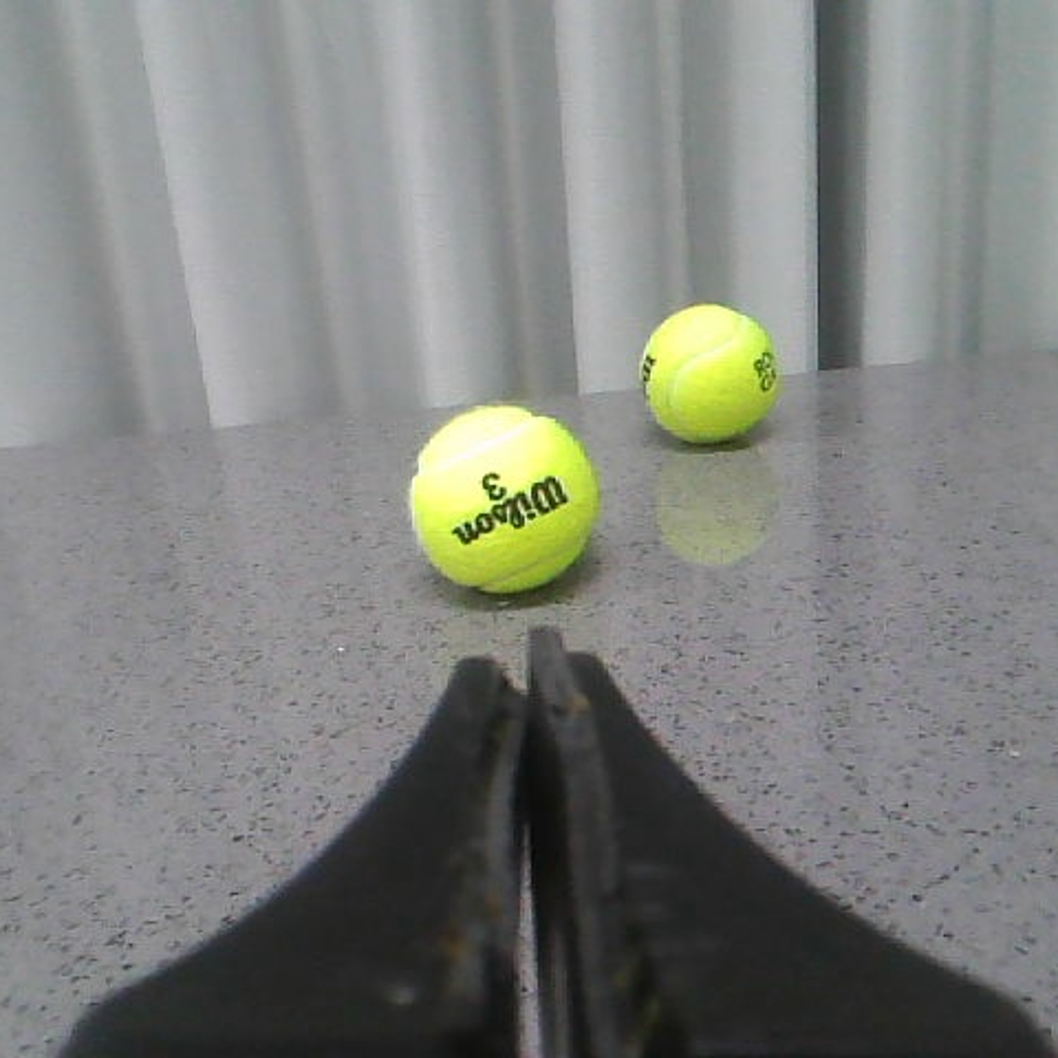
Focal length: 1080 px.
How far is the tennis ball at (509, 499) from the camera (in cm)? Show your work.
True size ≈ 6.7 cm
Edges: (411, 499), (598, 499)
Size in the image = 598 - 411 = 187 px
Depth = focal length · true size / size in the image = 1080 · 6.7 / 187 = 38.7 cm
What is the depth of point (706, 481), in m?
0.49
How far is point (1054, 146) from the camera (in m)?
0.64
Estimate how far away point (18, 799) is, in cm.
30.4
